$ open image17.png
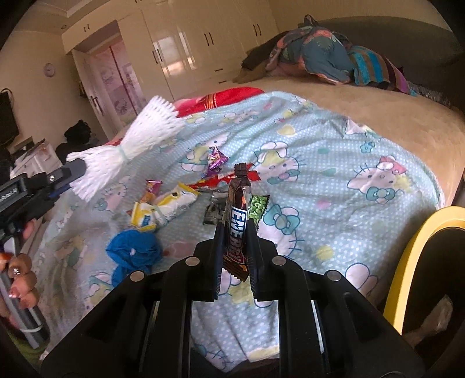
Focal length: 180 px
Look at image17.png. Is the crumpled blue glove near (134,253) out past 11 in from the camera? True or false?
False.
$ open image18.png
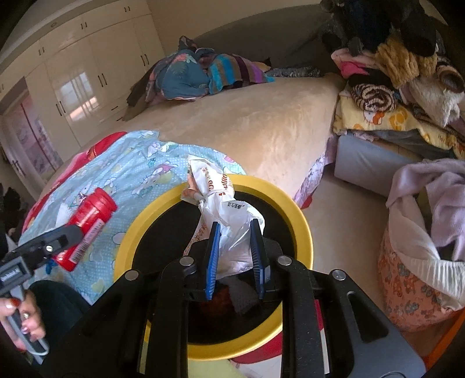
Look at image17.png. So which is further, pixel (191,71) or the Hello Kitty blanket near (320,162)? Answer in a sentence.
Between pixel (191,71) and the Hello Kitty blanket near (320,162), the greater distance from the camera belongs to pixel (191,71).
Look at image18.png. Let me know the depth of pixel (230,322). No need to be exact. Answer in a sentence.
Seen from the camera, pixel (230,322) lies at a depth of 6 in.
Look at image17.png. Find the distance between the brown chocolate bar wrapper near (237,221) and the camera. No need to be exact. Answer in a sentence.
The brown chocolate bar wrapper near (237,221) lies at roughly 4 in from the camera.
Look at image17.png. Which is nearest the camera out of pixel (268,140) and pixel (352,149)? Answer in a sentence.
In the depth comparison of pixel (268,140) and pixel (352,149), the closer one is pixel (352,149).
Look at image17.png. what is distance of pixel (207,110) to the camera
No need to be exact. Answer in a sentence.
The camera sees pixel (207,110) at a depth of 22 in.
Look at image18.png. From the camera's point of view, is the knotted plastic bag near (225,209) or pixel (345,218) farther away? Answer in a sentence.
Of the two, pixel (345,218) and the knotted plastic bag near (225,209), the farther is pixel (345,218).
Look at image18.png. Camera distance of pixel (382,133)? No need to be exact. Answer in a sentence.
From the lens, pixel (382,133) is about 20 in away.
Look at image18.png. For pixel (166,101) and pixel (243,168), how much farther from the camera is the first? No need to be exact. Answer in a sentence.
Along the optical axis, pixel (166,101) lies beyond pixel (243,168) by 37 in.
